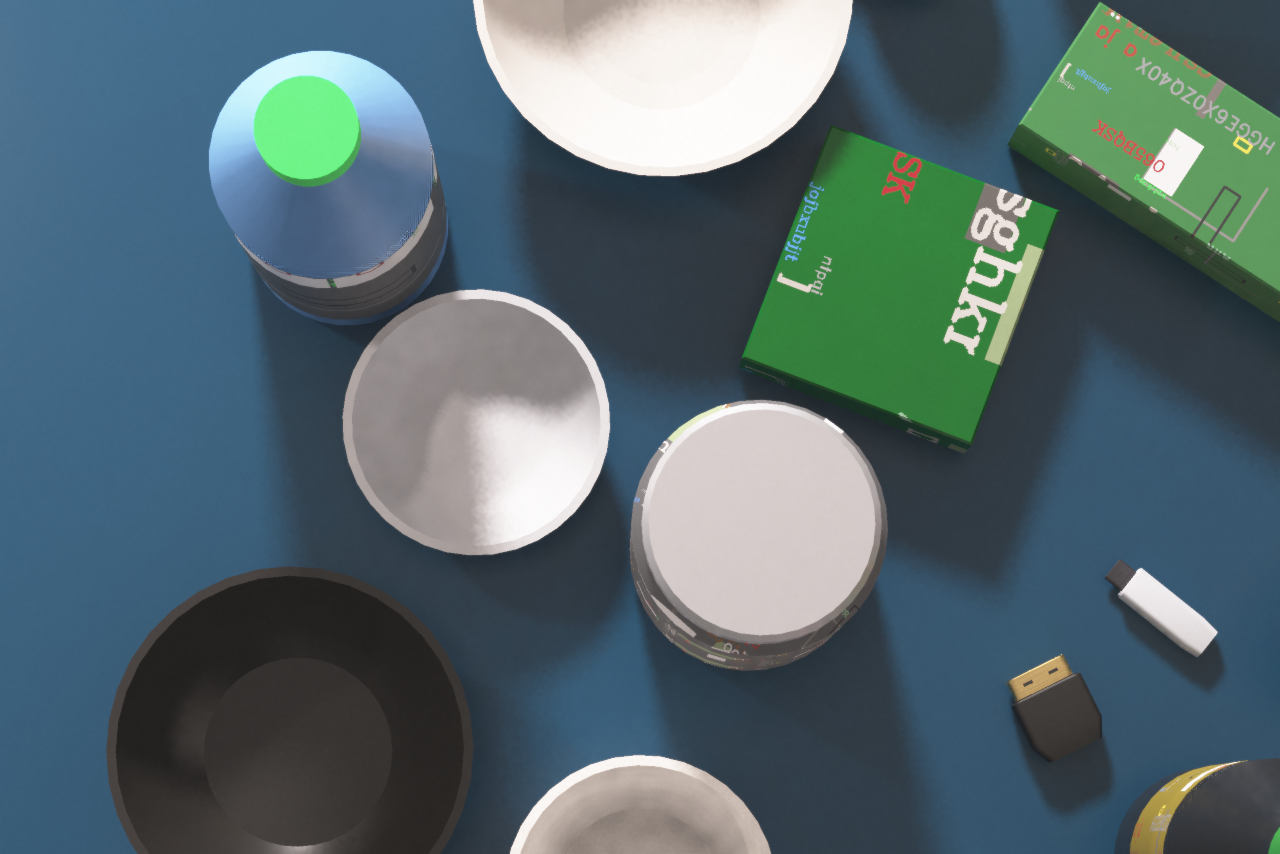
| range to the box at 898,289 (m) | 1.3 |
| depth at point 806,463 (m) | 1.2 |
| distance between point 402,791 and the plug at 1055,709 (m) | 0.2 |
